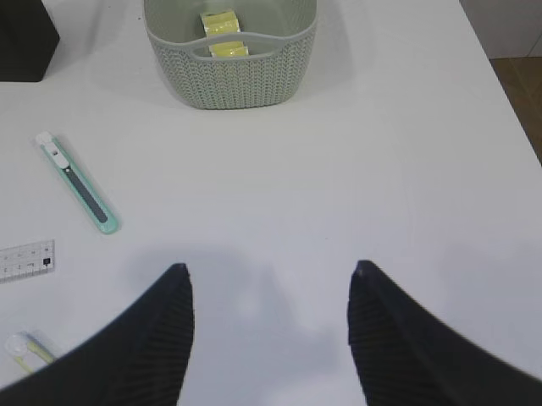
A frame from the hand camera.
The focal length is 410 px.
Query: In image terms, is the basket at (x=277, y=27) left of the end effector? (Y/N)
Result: N
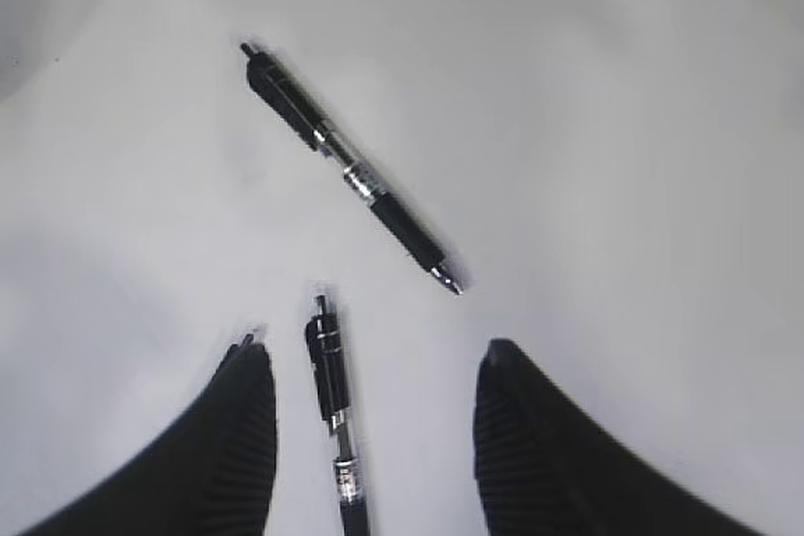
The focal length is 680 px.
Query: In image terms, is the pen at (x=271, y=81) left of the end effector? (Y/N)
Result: Y
